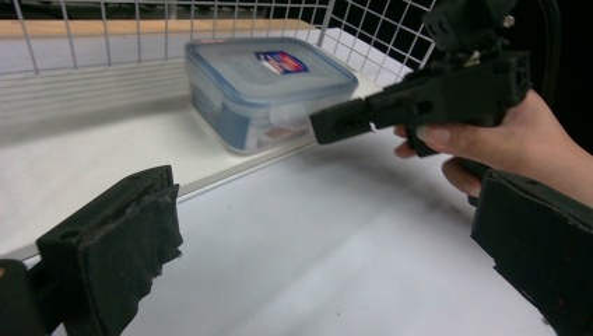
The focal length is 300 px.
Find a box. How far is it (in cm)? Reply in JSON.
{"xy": [265, 80], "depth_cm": 21.4}
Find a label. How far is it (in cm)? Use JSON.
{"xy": [279, 60], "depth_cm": 24.1}
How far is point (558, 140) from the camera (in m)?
0.190
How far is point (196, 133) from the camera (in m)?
0.230
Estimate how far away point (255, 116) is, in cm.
19.9
